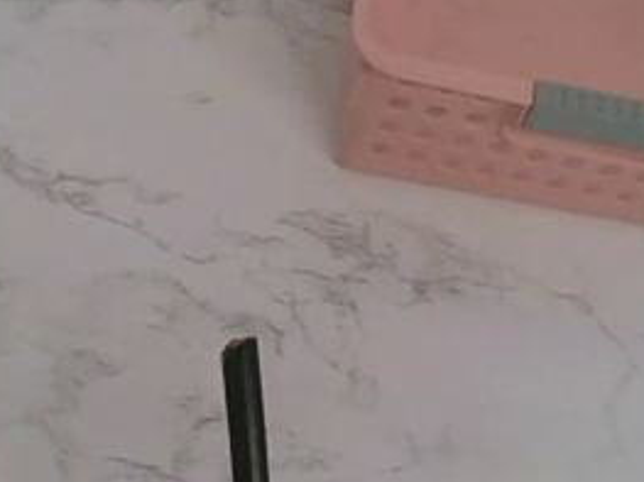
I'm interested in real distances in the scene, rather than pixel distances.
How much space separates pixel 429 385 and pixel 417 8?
185mm

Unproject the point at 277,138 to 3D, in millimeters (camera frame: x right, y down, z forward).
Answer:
(-20, -43, 418)

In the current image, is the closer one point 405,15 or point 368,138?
point 368,138

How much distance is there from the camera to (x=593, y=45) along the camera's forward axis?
0.47 m

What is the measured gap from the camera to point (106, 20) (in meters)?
0.43

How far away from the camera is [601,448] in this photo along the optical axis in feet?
1.22

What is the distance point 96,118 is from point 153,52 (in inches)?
1.70

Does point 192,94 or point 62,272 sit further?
point 192,94

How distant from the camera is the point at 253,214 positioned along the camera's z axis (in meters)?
0.40

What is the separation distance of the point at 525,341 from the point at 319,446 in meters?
0.10

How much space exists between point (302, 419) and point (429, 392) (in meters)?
0.05

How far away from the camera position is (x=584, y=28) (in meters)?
0.47

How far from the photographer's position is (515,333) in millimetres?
391

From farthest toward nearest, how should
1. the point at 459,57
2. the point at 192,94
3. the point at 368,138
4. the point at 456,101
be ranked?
1. the point at 459,57
2. the point at 192,94
3. the point at 368,138
4. the point at 456,101

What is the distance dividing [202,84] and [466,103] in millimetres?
125

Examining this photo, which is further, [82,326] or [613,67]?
[613,67]

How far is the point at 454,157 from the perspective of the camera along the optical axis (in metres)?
0.40

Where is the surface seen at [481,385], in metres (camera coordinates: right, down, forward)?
(0.062, 0.057, 0.377)

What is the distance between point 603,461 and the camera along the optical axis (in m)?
0.37

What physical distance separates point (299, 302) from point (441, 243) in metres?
0.07

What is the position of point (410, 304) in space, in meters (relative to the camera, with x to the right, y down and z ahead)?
(0.035, 0.026, 0.389)

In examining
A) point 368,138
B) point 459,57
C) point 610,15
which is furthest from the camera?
point 610,15

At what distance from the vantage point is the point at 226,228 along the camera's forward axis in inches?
15.42
